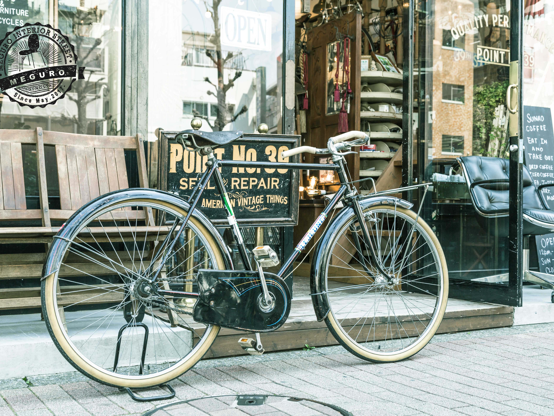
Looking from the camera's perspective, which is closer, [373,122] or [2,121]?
[2,121]

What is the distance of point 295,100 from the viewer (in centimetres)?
719

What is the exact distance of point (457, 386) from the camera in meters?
2.68

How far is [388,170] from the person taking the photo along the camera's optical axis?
18.9 feet

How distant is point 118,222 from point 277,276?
1.39 meters

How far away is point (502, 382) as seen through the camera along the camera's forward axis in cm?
275

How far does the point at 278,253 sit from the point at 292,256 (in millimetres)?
1256

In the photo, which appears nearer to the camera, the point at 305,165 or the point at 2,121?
the point at 305,165

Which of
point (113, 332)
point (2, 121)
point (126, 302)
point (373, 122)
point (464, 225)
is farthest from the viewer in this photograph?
point (373, 122)

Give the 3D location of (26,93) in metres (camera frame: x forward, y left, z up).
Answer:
(3.63, 1.63, 0.74)

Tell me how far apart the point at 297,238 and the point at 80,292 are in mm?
3236

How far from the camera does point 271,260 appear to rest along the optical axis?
2.68 meters

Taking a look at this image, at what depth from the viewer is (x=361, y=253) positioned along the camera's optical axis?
2914 mm

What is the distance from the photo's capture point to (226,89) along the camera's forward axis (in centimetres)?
410

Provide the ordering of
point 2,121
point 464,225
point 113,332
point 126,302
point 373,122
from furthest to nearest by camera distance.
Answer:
point 373,122
point 464,225
point 2,121
point 113,332
point 126,302

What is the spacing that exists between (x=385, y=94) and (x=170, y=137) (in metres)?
4.46

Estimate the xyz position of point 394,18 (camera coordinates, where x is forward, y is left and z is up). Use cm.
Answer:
(771, -161, 261)

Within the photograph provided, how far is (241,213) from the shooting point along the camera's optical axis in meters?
3.49

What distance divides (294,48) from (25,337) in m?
3.24

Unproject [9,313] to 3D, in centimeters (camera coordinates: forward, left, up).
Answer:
(358, 171, -68)

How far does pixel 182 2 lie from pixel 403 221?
2184mm

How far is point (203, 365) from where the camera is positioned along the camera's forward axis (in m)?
2.98

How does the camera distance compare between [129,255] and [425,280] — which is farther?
[425,280]
